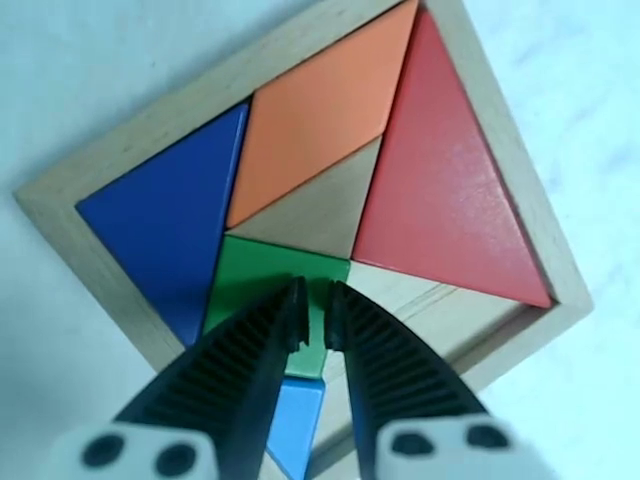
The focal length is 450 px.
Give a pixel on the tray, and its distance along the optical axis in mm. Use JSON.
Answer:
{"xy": [140, 142], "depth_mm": 110}

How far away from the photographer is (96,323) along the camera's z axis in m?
0.12

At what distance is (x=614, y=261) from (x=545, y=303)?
0.118ft

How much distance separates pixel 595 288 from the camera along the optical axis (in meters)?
0.16

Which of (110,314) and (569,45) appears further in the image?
(569,45)

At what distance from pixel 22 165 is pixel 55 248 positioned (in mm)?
24

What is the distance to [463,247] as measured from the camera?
134 millimetres

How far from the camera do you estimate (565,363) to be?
16.1 cm

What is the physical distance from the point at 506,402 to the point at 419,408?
0.09 meters

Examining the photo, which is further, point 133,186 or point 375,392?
point 133,186

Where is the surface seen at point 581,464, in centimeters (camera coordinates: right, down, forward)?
(9.6, 8.5, 17.1)

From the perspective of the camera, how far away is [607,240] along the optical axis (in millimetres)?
155

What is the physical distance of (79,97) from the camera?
113 millimetres

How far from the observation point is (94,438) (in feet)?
0.24

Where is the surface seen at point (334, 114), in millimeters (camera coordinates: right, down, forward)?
(1, -33, 118)

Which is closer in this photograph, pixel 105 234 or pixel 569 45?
pixel 105 234

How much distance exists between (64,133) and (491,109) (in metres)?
0.11

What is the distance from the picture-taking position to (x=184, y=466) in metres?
0.07
